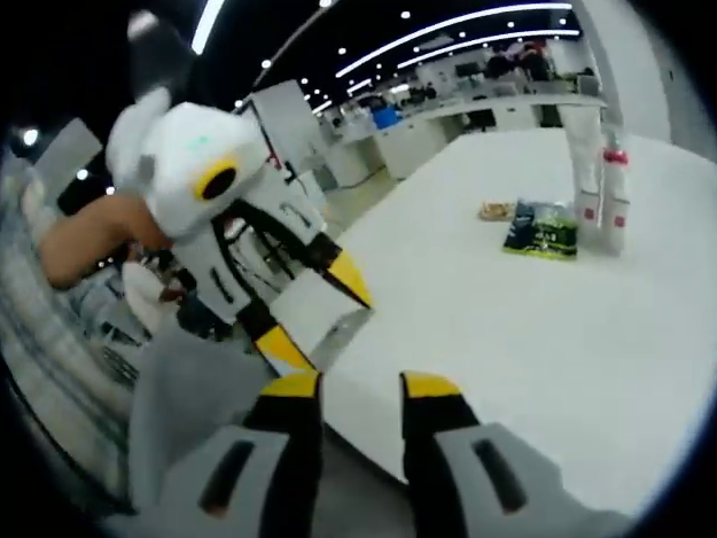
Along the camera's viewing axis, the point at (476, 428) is 0.06 metres out.
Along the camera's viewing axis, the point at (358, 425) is 0.21 metres out.
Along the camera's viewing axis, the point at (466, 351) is 0.22 metres out.
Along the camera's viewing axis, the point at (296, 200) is 0.16 metres out.
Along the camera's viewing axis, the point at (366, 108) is 4.18 metres out.
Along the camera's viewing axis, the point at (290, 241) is 0.16 metres out.
